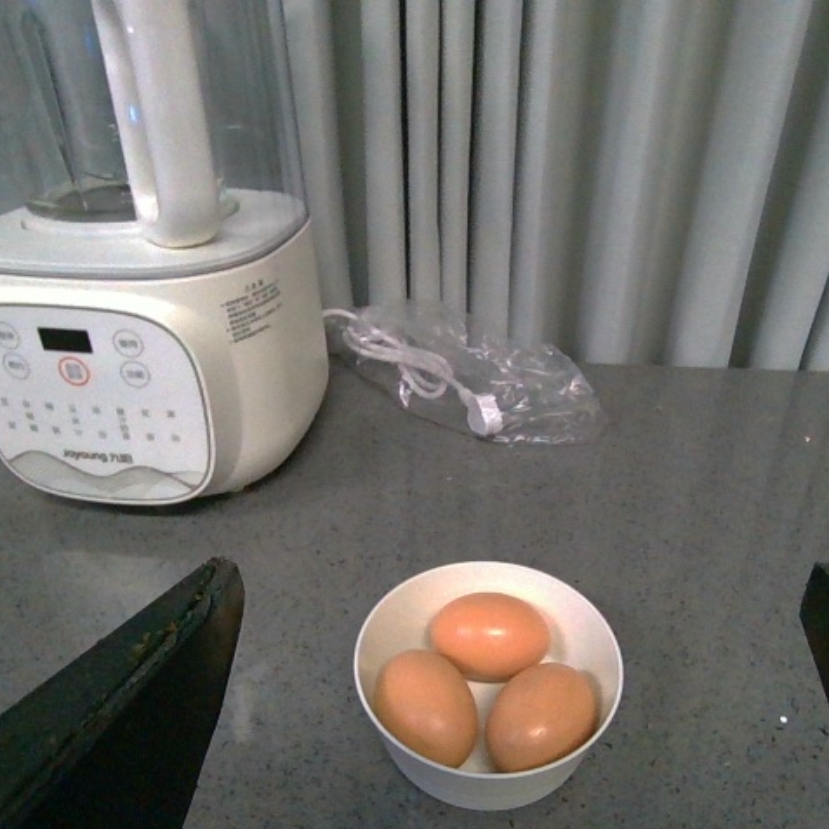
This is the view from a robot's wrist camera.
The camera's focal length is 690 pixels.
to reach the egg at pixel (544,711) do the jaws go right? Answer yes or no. yes
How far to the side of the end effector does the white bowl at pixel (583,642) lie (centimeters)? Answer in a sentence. The off-center distance of the white bowl from the gripper centerline is 5.3 cm to the right.
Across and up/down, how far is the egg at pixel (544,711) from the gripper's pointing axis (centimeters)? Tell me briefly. Move 2.9 cm to the right and 17.3 cm down.
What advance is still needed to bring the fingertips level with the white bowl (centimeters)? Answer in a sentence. Along the tool axis, the white bowl sits beyond the tool tip by 15.8 cm.
